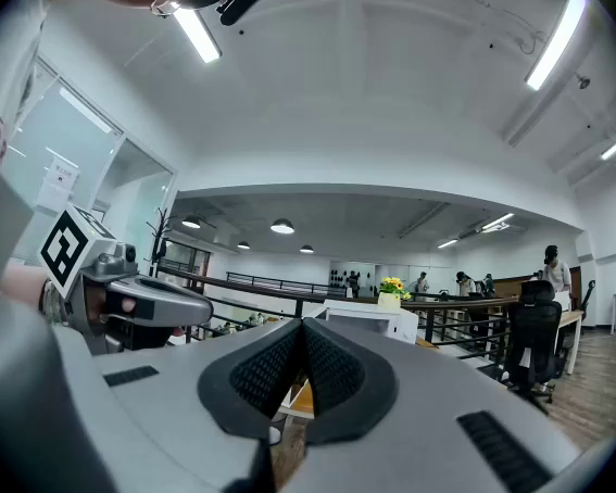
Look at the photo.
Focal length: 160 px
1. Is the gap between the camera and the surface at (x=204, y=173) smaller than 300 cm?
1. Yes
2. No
1
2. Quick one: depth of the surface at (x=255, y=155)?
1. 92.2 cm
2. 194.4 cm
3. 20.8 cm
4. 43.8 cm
2
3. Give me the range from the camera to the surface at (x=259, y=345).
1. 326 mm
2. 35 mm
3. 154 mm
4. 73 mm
4
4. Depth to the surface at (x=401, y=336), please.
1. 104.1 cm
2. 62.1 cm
2
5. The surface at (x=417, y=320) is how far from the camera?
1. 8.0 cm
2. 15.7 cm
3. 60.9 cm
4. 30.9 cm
3
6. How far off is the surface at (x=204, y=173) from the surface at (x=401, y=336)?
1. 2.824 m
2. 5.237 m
1
